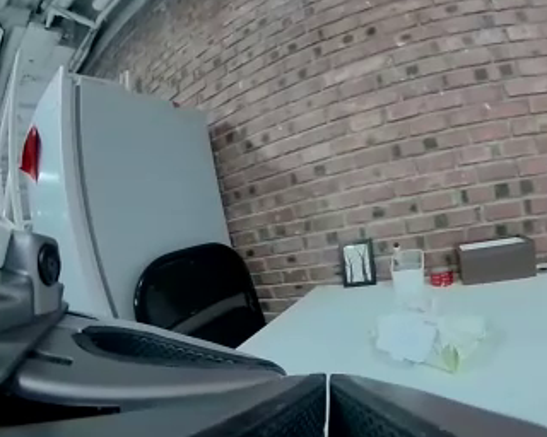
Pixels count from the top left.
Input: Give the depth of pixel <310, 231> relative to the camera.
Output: ~887 millimetres.
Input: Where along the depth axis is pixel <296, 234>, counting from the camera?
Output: ~919 millimetres.
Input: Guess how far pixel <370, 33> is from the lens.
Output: ~708 millimetres.
